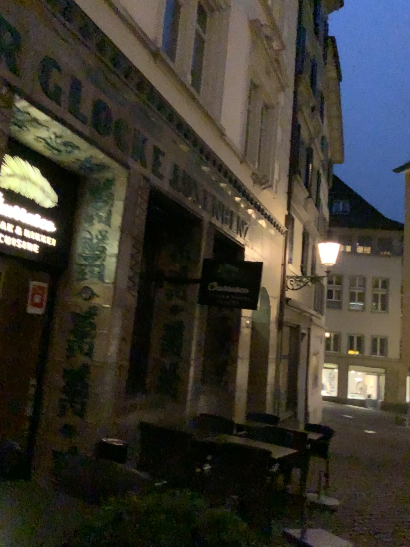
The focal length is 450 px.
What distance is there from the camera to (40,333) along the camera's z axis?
436 cm

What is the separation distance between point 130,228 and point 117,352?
3.93 ft

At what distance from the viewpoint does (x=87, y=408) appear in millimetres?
4156

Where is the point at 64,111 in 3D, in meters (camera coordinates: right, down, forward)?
(-1.12, -1.25, 3.61)

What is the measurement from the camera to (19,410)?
14.4 feet

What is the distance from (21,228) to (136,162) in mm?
1385

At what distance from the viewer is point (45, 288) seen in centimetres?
437

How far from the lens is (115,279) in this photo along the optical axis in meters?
4.20

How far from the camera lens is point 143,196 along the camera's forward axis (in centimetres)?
471

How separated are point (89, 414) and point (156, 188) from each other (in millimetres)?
2388

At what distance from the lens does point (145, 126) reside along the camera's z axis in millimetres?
4711

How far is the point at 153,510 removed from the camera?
1345mm

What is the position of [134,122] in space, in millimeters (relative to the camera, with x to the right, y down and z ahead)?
(-701, -1467, 4539)

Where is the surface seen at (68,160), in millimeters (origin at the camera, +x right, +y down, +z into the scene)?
(-1184, -935, 3930)

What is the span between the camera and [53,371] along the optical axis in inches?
165
